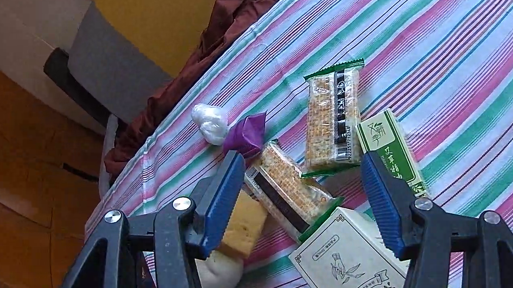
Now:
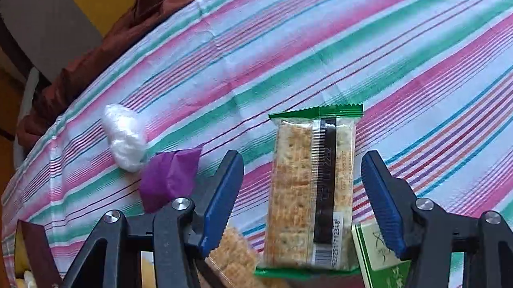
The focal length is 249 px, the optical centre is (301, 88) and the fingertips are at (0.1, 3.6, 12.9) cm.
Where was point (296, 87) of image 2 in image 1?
[323, 62]
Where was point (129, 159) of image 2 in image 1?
[215, 135]
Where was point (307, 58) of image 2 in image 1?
[328, 42]
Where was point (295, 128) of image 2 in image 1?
[319, 79]
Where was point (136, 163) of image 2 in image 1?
[220, 137]
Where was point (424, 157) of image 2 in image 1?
[410, 83]
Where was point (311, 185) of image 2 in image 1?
[331, 108]
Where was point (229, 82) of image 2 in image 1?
[281, 70]
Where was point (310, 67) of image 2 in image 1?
[330, 48]
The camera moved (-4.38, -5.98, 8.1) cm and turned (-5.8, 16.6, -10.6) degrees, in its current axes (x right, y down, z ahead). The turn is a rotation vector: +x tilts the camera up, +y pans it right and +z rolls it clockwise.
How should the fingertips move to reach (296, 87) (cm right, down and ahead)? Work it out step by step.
Match in image 1: (323, 62)
Lens distortion: small
Corrected for the turn = (323, 62) rotated by (5.8, -16.6, 10.6) degrees = (257, 33)
Disparity in y = 33 - 87 = -54 px
Pixels from centre = 33 - 88 = -55 px
Depth = (focal length * move down - pixels from centre * move ahead) / disparity = (249 * (-5.98) - (-55) * 8.1) / (-54) = (-1489.02 - (-445.5)) / (-54) = -1043.52 / (-54) = 19.3 cm
Right of the camera = (x - centre x) * depth / focal length = (296 - 301) * 19.3 / 249 = -0.4 cm
Down from the camera = (y - centre y) * depth / focal length = (87 - 88) * 19.3 / 249 = -0.1 cm
From the fingertips = (right, down, depth) - fingertips = (-0.4, -0.1, 19.3) - (0.1, 3.6, 12.9) = (-0.5, -3.7, 6.4) cm
Between the fingers? no
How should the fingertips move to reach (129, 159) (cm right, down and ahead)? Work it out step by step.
Match in image 1: (215, 135)
Lens distortion: too large to triangulate
Depth by eye ~ 17.1 cm
Right of the camera ~ -14.9 cm
Down from the camera ~ 6.2 cm
From the fingertips = (right, down, depth) - fingertips = (-14.9, 6.2, 17.1) - (0.1, 3.6, 12.9) = (-15.0, 2.6, 4.2) cm
Between the fingers? no
